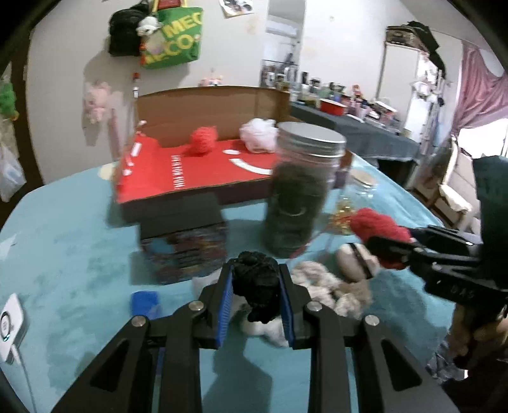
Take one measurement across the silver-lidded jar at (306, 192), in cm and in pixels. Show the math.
Physical span ~ 4.9 cm
Edge pixels: (270, 187), (327, 195)
Span in pixels = sqrt((327 - 270)**2 + (195 - 187)**2) = 58 px
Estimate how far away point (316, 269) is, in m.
0.152
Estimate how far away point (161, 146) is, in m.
0.385
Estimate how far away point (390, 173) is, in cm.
140.6
